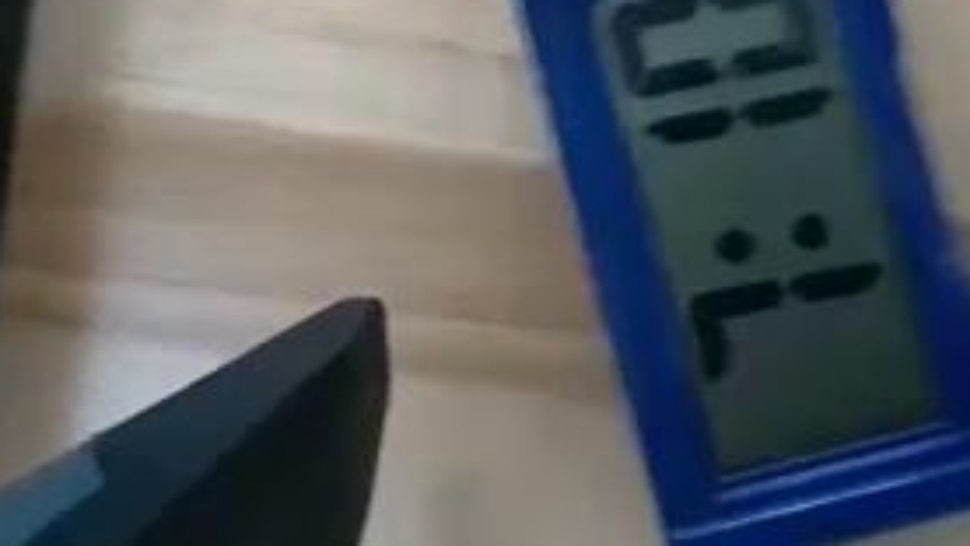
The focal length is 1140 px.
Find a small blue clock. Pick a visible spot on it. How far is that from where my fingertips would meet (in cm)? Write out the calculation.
Where the fingertips would meet: pixel (724, 341), depth ≈ 11.0 cm
Small blue clock: pixel (768, 253), depth ≈ 10.6 cm
Ahead = object depth - fingertip depth = 10.6 - 11.0 = -0.4 cm
Right of the fingertips ≈ 0.4 cm
Down from the fingertips ≈ -0.9 cm
Total distance = √(ahead² + right² + down²) = √((-0.4)² + 0.4² + (-0.9)²) = 1.1 cm
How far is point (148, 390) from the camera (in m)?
0.123
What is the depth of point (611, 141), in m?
0.107
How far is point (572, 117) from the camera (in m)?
0.107
